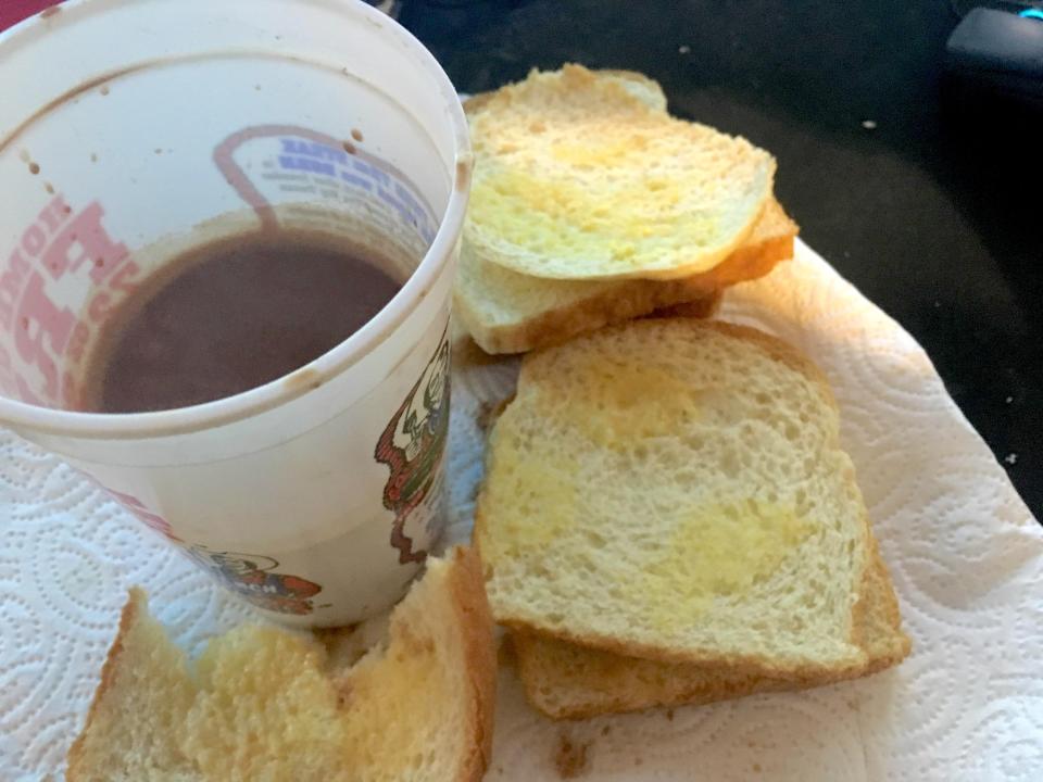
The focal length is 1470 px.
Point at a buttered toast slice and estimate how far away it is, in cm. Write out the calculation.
Location: (677, 501)
Edge pixels: (494, 426), (859, 579)
Size in the image = sqrt((859 - 494)^2 + (579 - 426)^2) = 396 px
Real size ≈ 10.8 cm
Distance from the camera = focal length * real size / size in the image = 1470 * 10.8 / 396 = 40.1 cm
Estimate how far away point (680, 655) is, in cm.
37.2
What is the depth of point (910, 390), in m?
0.424
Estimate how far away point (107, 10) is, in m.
0.330
